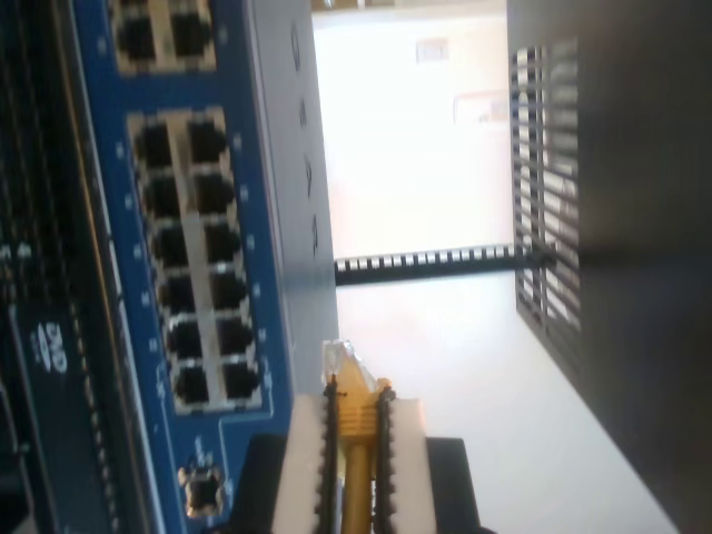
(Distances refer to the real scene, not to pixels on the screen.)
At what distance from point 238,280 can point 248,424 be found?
0.043 meters

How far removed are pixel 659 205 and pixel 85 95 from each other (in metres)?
0.227

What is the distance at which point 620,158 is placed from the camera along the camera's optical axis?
325 millimetres

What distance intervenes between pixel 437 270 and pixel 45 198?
788mm

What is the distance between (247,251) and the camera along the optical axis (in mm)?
184

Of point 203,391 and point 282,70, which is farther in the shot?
point 282,70

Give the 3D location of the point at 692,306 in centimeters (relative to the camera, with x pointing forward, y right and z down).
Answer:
(26.7, 12.8, 1.6)

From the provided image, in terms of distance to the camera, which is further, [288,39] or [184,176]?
[288,39]

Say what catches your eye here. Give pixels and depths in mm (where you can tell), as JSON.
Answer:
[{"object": "dark vented panel", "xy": [600, 221], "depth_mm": 361}, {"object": "yellow-orange cable", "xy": [356, 455]}, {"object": "blue network switch", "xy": [136, 278], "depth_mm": 184}]

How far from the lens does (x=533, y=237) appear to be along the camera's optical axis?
20.30 inches

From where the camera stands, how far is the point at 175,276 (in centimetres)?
18.5

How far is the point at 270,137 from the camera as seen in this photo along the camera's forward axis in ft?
0.606

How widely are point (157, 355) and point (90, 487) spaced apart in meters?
0.041

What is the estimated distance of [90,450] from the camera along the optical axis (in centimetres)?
18.6

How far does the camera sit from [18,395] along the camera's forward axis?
18.2 cm

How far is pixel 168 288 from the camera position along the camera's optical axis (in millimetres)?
185

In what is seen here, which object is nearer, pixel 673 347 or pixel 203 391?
pixel 203 391

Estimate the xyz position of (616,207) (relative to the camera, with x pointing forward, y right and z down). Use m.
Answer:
(0.336, 0.124, -0.028)
